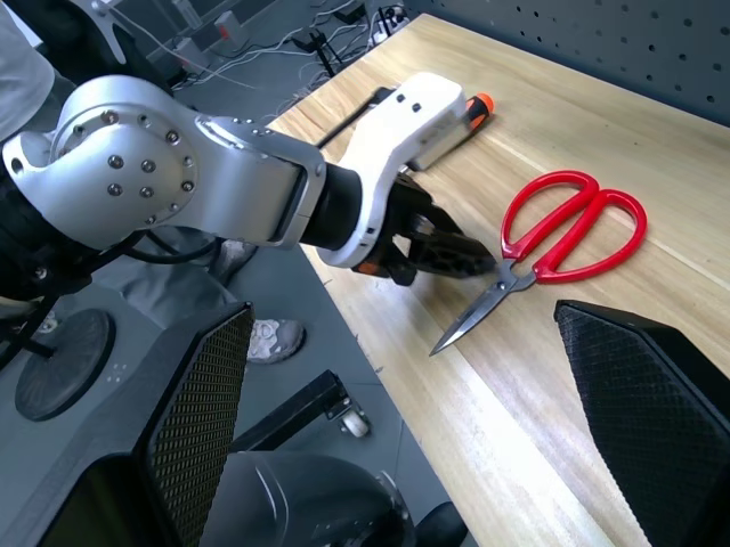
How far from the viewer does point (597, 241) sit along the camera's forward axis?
0.306 m

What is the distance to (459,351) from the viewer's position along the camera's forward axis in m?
0.299

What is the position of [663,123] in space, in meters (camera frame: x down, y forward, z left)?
(-0.113, 0.341, -0.234)

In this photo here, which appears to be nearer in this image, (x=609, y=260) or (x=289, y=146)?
(x=289, y=146)

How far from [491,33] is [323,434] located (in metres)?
0.863

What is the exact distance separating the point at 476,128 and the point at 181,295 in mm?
839

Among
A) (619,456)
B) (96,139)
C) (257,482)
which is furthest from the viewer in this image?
(257,482)

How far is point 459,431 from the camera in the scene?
270mm

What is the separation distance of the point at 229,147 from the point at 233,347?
5.74 inches

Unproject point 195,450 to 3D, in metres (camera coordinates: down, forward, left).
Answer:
(0.028, 0.069, 0.025)

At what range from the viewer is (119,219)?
0.669 ft

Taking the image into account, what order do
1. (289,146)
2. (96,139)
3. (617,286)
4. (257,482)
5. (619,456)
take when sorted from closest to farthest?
(619,456) → (96,139) → (289,146) → (617,286) → (257,482)

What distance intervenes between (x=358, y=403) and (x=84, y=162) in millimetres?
938

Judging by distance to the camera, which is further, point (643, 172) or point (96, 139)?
point (643, 172)

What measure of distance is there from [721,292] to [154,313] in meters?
1.034

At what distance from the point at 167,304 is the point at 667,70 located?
992 millimetres

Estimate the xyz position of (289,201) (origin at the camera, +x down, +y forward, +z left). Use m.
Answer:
(-0.037, 0.239, 0.037)

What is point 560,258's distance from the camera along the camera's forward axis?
305mm

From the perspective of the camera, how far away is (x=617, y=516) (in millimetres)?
216

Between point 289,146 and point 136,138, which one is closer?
point 136,138

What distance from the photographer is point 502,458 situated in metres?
0.251

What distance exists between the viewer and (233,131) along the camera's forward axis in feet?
0.706

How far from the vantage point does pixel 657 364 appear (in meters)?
0.069
